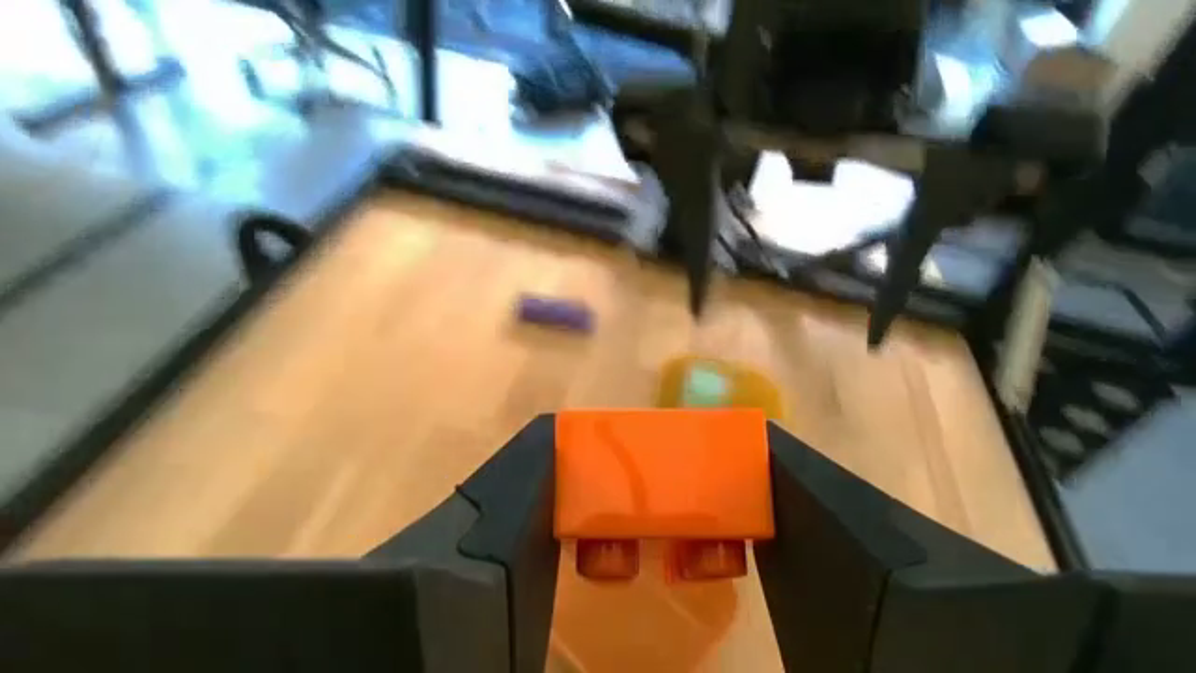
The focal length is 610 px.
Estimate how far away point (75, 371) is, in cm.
155.6
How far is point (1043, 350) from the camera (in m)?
0.683
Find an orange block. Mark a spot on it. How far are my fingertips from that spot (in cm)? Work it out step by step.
Where the fingertips would meet: pixel (659, 447), depth ~ 11.0 cm
Orange block: pixel (662, 468), depth ~ 9.0 cm
Forward = object depth - fingertip depth = 9.0 - 11.0 = -2.0 cm
Right of the fingertips ~ -0.1 cm
Down from the fingertips ~ 0.0 cm
Total distance = sqrt(forward**2 + right**2 + down**2) = sqrt((-2.0)**2 + (-0.1)**2 + 0.0**2) = 2.0 cm
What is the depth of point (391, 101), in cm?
304.6
